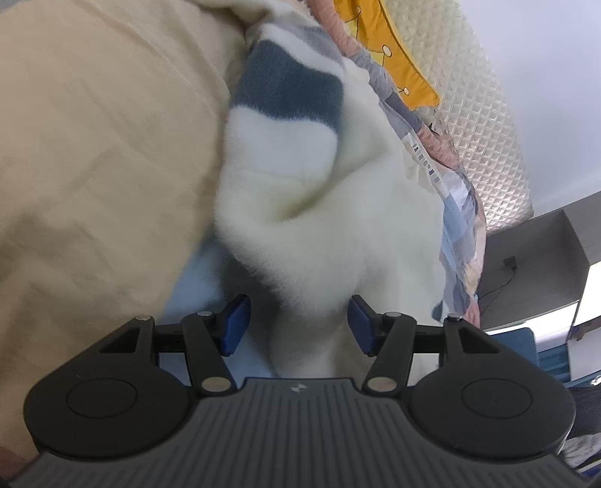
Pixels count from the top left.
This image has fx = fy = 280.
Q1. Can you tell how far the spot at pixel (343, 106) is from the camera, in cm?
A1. about 26.3 centimeters

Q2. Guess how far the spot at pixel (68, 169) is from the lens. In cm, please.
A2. about 10.9 centimeters

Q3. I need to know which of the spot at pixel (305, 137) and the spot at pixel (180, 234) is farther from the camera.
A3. the spot at pixel (305, 137)

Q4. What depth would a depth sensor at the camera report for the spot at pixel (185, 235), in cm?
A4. about 16.0 centimeters

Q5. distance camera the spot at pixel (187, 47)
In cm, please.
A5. about 20.4 centimeters

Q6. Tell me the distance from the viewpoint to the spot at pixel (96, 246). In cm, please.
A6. about 11.4 centimeters

